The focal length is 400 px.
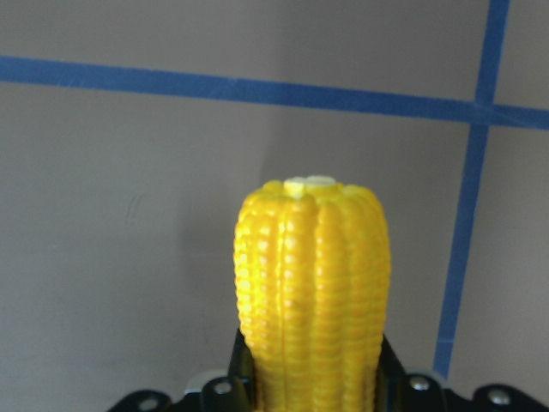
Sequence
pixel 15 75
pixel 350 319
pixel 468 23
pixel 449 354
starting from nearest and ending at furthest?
pixel 350 319 < pixel 15 75 < pixel 468 23 < pixel 449 354

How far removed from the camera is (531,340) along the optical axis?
216 millimetres

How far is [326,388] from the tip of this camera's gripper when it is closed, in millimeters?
38

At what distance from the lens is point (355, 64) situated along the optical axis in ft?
0.57

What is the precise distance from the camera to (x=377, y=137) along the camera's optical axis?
18.2 cm

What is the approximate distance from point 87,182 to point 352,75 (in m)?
0.12

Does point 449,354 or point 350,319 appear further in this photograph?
point 449,354

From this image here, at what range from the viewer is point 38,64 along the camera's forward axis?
0.16m

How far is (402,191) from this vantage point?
189mm

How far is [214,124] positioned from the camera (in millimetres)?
171

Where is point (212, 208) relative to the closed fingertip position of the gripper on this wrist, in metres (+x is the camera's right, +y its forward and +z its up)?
(-0.041, 0.018, 0.057)

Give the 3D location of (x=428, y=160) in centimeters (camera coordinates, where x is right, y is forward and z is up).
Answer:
(7.1, 18.7, 2.1)

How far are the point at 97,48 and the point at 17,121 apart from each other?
0.04 meters

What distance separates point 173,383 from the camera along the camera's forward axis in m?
0.19

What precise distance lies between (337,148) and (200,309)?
98 mm

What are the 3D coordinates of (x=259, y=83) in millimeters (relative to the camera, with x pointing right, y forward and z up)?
(-8, 170, 52)

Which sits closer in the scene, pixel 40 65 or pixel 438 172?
pixel 40 65

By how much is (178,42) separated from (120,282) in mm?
108

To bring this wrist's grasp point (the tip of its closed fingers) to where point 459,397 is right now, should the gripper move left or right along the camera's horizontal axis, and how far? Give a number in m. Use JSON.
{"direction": "right", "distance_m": 0.040}

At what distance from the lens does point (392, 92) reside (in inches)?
7.04

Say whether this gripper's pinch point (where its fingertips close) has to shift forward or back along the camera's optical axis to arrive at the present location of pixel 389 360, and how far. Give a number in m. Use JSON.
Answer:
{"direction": "back", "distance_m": 0.033}

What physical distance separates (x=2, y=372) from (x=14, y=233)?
0.07 meters

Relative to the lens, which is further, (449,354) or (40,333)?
(449,354)

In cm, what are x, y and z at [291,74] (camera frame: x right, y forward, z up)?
(0.6, 17.1, 5.7)

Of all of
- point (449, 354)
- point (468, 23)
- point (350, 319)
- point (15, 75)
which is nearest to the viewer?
point (350, 319)

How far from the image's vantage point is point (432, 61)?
0.586 feet

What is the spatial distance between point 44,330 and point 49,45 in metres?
0.12
